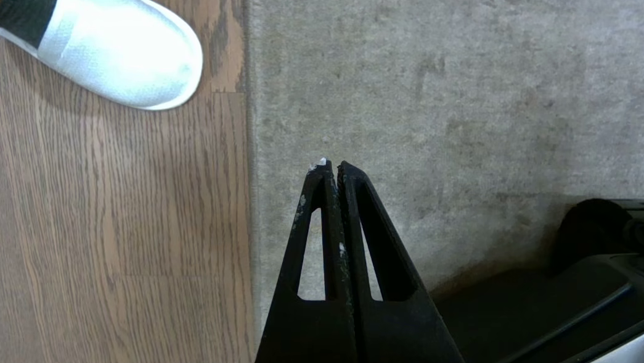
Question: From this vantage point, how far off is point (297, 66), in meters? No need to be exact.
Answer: 0.44

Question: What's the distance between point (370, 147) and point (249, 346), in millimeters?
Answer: 310

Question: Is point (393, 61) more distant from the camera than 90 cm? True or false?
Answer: False

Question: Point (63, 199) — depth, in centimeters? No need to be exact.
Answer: 48

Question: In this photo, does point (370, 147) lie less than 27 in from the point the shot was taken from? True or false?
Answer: True

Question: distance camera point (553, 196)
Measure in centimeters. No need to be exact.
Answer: 49

